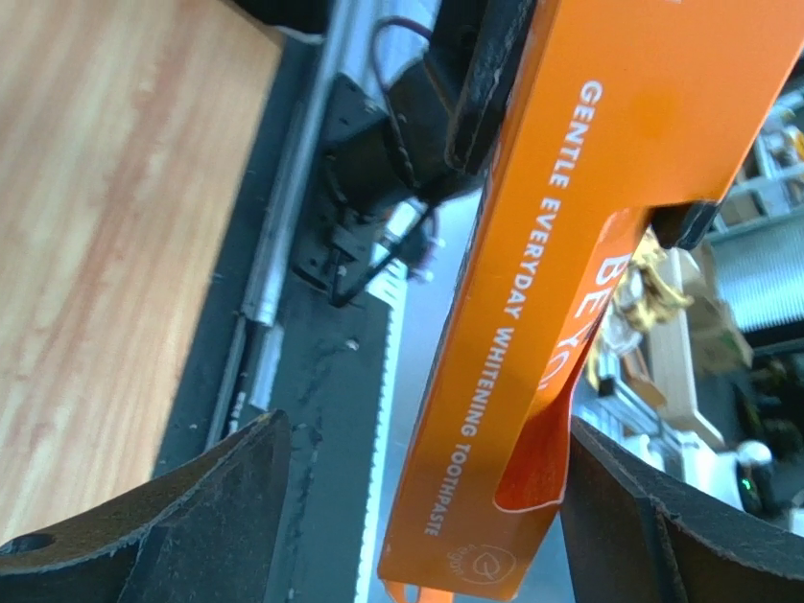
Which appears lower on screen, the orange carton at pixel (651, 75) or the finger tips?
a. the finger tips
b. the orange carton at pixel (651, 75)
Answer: a.
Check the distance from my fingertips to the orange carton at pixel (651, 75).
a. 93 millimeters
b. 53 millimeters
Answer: a.
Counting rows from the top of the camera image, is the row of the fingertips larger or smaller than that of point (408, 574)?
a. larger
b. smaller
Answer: b.
